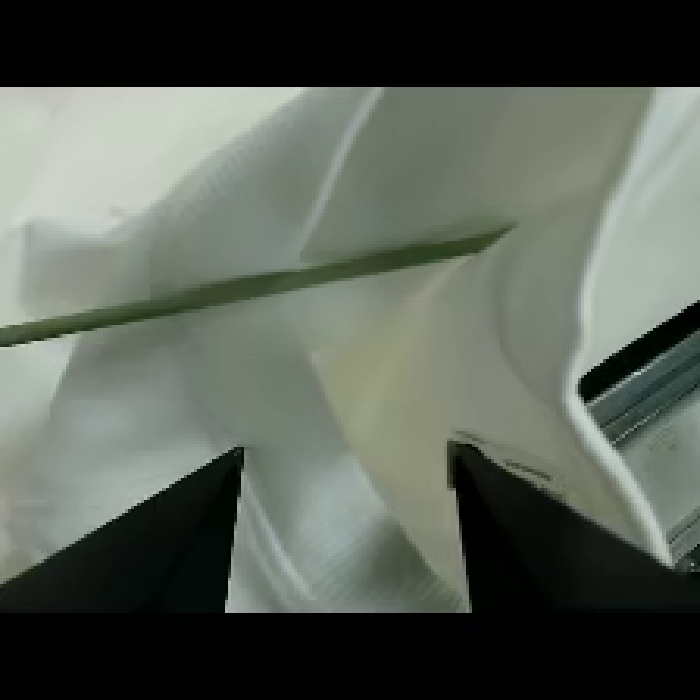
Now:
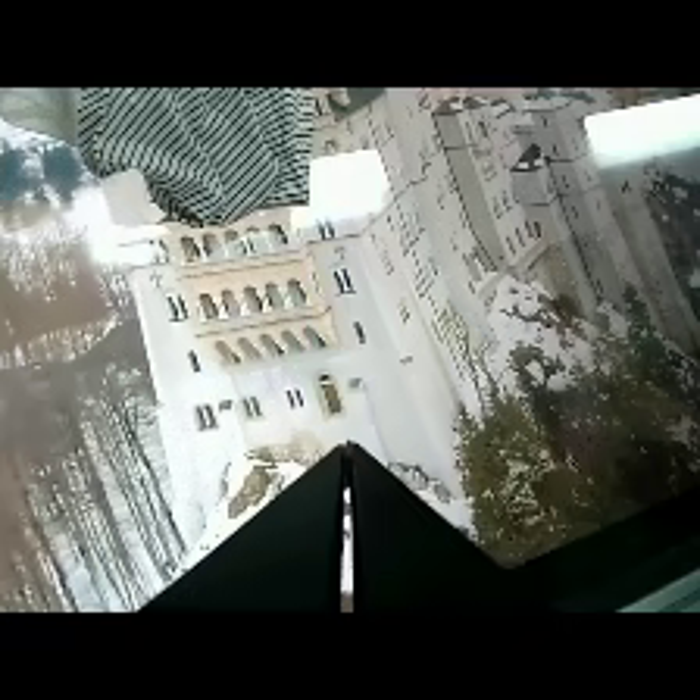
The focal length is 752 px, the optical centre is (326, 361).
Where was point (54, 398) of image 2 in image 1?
out of view
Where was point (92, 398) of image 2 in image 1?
out of view
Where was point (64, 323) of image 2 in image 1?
out of view
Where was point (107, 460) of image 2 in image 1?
out of view
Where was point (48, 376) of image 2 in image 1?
out of view
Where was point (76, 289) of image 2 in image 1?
out of view
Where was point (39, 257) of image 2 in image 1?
out of view
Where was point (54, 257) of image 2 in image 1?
out of view
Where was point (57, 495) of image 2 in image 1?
out of view
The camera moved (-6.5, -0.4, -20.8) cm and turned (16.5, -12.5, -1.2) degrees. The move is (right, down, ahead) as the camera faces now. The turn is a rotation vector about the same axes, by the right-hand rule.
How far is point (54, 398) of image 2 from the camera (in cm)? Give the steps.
In image 1: out of view, so can't triangulate
Estimated depth: about 46.3 cm
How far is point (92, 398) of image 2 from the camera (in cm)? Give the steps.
In image 1: out of view, so can't triangulate
Estimated depth: about 46.9 cm
